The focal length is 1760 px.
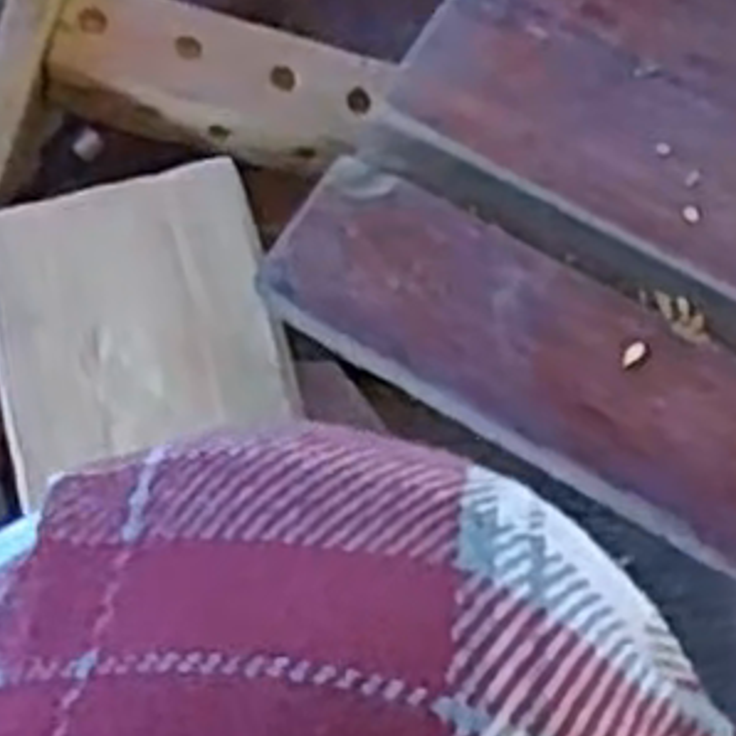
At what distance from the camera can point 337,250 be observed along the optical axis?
537 millimetres

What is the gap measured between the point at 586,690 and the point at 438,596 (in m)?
0.02

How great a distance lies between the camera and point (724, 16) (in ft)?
1.84

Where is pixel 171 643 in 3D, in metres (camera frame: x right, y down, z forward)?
(-0.019, 0.027, 0.171)

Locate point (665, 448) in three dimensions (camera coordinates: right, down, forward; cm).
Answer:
(8.6, 2.3, 50.4)

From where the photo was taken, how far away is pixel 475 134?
0.55 metres

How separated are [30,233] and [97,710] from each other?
523 millimetres

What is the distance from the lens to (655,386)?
51.2 centimetres

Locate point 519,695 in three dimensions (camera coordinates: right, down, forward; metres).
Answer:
(0.015, 0.031, 0.168)

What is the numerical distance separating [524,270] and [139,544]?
35.6 centimetres

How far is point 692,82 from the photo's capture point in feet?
1.81

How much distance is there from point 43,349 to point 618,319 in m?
0.23

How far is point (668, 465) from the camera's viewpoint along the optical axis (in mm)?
502

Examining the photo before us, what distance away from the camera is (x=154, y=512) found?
19.0cm

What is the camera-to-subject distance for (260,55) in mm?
695

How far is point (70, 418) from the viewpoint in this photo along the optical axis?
2.095 feet
